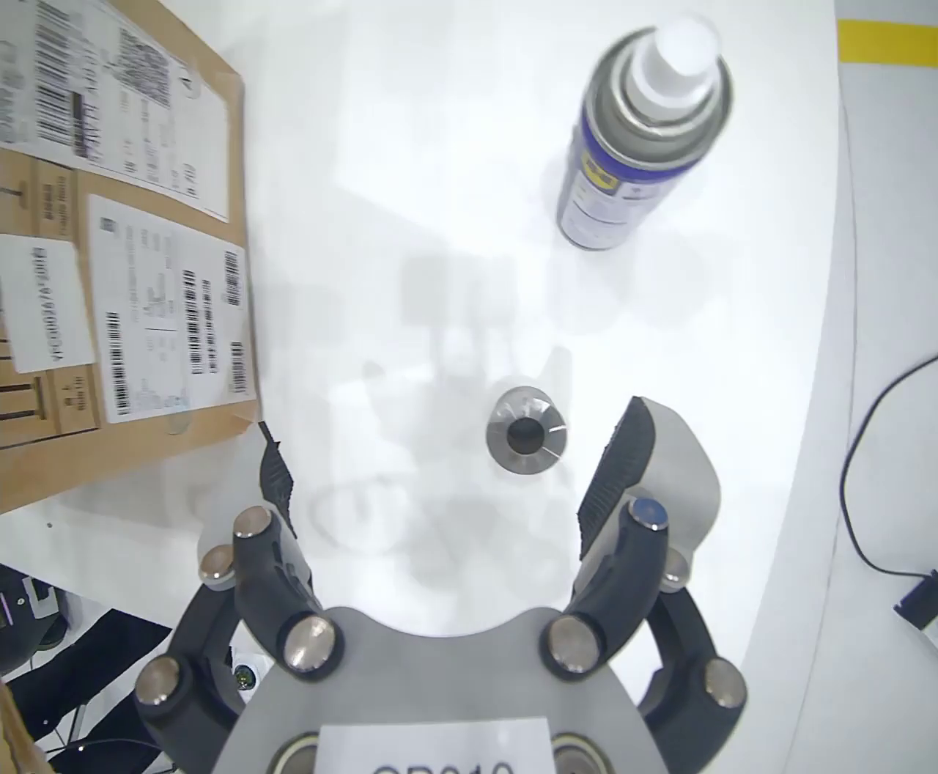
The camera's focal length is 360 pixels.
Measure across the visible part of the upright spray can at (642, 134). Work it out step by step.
Physical span ~ 4.1 cm
Opposite edges: (588, 83), (684, 174)
Span in pixels = sqrt((684 - 588)**2 + (174 - 83)**2) = 132 px
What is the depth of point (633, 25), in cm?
18.0
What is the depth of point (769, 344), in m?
0.191
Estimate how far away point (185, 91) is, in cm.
17.0
